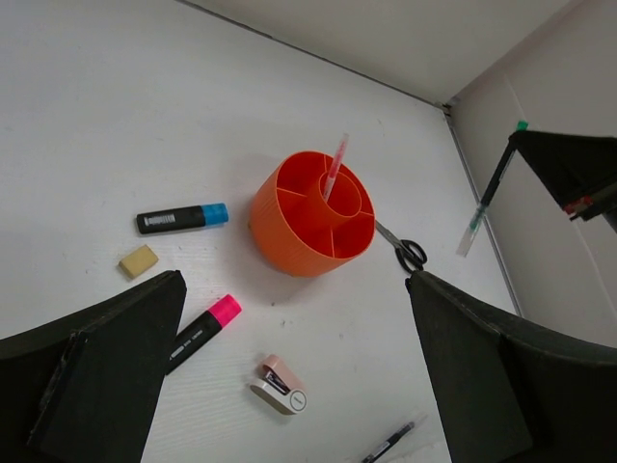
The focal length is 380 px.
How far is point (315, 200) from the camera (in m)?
0.43
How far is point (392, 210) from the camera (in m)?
0.68
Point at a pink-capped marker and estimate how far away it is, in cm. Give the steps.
Position in the image: (217, 317)
Edges: (190, 324), (206, 343)
Size in the image = sqrt((206 - 190)**2 + (343 - 324)**2) = 25 px
Physical size ~ 2.5 cm
Distance from the camera = focal length * physical size / size in the image = 380 * 2.5 / 25 = 38.0 cm
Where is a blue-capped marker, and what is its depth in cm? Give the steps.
Position in the image: (208, 214)
Edges: (137, 224), (226, 212)
Size in the image = sqrt((226 - 137)**2 + (224 - 212)**2) = 90 px
Physical size ~ 10.2 cm
Distance from the camera = focal length * physical size / size in the image = 380 * 10.2 / 90 = 43.1 cm
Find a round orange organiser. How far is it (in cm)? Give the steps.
Position in the image: (307, 235)
Edges: (281, 163), (338, 265)
Size in the image = sqrt((338 - 281)**2 + (265 - 163)**2) = 117 px
Physical size ~ 14.0 cm
Distance from the camera = focal length * physical size / size in the image = 380 * 14.0 / 117 = 45.5 cm
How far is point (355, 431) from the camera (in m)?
0.46
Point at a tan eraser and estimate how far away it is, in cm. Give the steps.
Position in the image: (142, 259)
Edges: (124, 271), (152, 252)
Size in the image = sqrt((152 - 124)**2 + (271 - 252)**2) = 34 px
Physical size ~ 3.3 cm
Distance from the camera = focal length * physical size / size in the image = 380 * 3.3 / 34 = 36.9 cm
